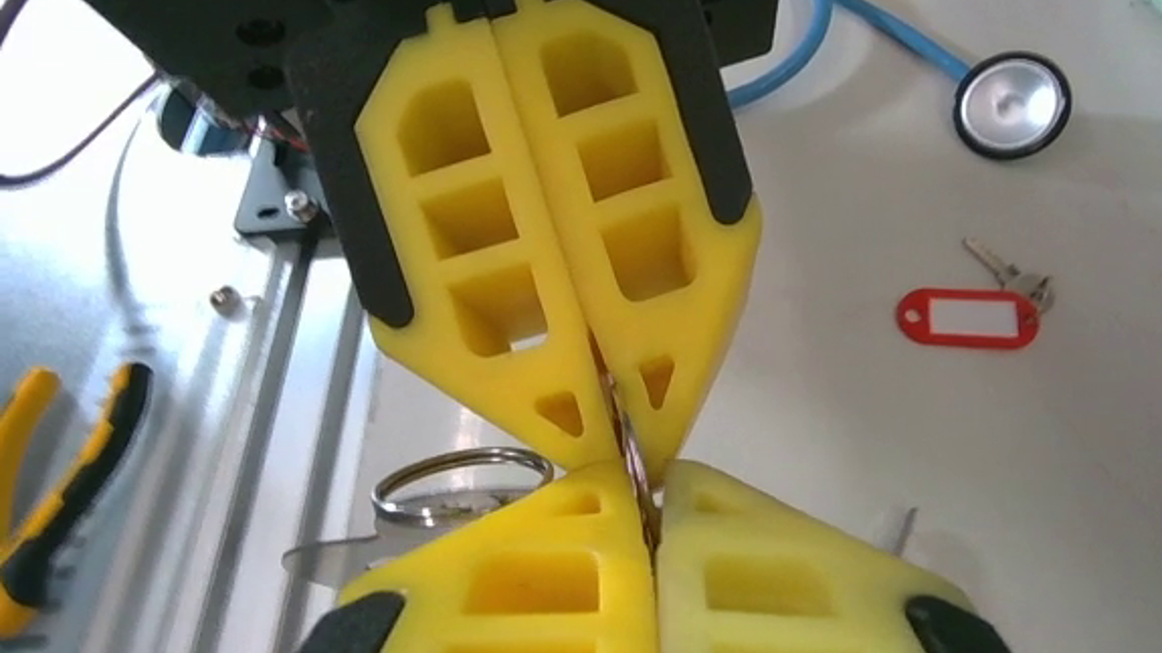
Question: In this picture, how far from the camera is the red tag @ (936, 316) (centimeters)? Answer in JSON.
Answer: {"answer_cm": 29.2}

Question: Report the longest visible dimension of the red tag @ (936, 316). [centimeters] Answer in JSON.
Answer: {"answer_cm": 5.0}

